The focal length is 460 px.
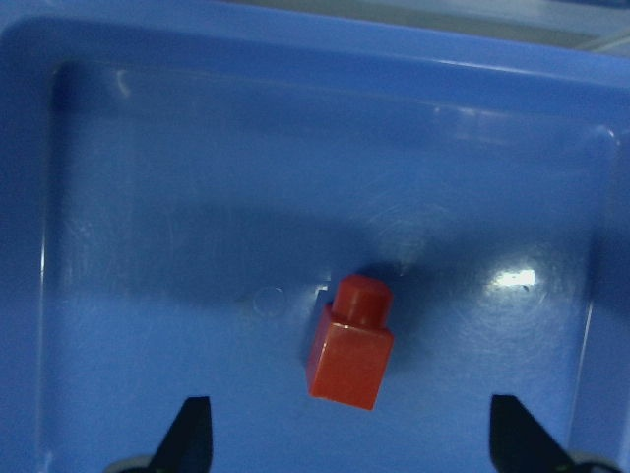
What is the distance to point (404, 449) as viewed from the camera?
25.1 cm

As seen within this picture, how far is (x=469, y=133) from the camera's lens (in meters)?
0.233

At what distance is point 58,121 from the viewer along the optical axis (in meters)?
0.217

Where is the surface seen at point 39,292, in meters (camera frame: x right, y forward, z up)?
(-0.138, 0.224, -0.028)

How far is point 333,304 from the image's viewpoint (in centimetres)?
22.7

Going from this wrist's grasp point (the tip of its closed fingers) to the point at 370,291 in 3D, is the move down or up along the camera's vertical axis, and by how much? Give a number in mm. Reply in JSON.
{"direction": "up", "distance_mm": 32}

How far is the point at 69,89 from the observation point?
8.50 inches

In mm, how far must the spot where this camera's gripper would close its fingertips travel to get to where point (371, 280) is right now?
82

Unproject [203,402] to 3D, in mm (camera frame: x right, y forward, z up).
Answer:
(-35, 139, -51)

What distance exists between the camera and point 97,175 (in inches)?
8.75

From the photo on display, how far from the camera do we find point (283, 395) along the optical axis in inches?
9.57

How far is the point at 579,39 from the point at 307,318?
0.197m

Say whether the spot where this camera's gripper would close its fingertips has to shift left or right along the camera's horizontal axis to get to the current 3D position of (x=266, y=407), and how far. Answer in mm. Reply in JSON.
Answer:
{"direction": "left", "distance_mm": 40}

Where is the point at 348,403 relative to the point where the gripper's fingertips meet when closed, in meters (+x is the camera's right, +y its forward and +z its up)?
(0.002, 0.053, -0.020)

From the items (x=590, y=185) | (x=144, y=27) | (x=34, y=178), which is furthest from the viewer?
(x=590, y=185)

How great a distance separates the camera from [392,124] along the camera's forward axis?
229 millimetres

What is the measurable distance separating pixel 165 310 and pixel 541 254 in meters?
0.200

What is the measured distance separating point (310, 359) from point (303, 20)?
0.158 m

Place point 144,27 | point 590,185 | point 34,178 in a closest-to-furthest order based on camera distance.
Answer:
point 144,27
point 34,178
point 590,185

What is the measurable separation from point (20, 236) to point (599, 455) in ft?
1.027

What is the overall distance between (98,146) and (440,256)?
0.591 ft

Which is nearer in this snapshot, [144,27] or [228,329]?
[144,27]

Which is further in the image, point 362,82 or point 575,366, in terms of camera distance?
point 575,366

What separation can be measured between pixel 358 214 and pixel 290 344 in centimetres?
7.7

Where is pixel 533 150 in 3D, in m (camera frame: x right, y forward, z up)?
(0.111, 0.236, 0.045)

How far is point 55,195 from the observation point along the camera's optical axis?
0.221 m

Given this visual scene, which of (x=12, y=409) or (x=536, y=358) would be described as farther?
(x=536, y=358)
